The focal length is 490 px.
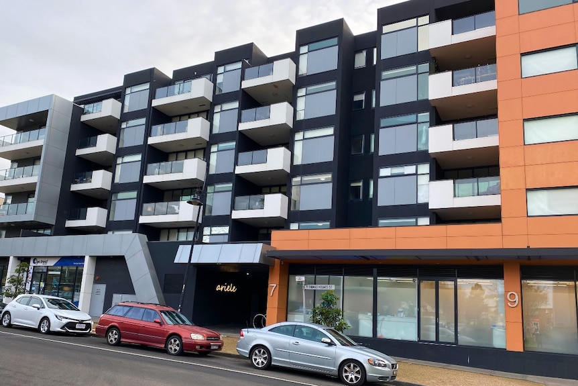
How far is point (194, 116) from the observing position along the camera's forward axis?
3788 cm

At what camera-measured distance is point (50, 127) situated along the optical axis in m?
39.5

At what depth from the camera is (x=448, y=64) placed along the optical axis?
28.4m

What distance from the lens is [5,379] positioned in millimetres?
10203

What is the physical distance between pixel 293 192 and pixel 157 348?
14522 mm

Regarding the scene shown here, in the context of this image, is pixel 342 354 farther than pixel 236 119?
No

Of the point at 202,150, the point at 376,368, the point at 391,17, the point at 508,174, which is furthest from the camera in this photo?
the point at 202,150

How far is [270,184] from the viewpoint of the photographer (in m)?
34.1

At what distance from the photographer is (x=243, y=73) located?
34.3m

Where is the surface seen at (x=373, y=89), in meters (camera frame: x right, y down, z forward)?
(5.35, -6.56, 31.03)

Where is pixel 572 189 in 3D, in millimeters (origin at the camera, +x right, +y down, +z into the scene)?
(11299, -134, 19484)

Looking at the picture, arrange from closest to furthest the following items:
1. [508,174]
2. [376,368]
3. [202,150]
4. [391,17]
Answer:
[376,368] < [508,174] < [391,17] < [202,150]

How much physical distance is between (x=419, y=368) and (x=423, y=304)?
403 cm

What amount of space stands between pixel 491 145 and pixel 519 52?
4.51 metres

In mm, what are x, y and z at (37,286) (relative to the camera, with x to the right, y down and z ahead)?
(-18393, 6876, 35781)

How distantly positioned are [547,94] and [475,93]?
4.51m

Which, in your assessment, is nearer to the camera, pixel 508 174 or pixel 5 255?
pixel 508 174

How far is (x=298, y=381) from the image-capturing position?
13391mm

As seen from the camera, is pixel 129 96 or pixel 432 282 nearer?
pixel 432 282

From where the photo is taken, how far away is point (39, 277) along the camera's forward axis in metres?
35.8

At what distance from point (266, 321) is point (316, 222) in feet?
25.0

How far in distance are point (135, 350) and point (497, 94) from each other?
18.8m

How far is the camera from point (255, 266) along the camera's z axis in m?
26.4
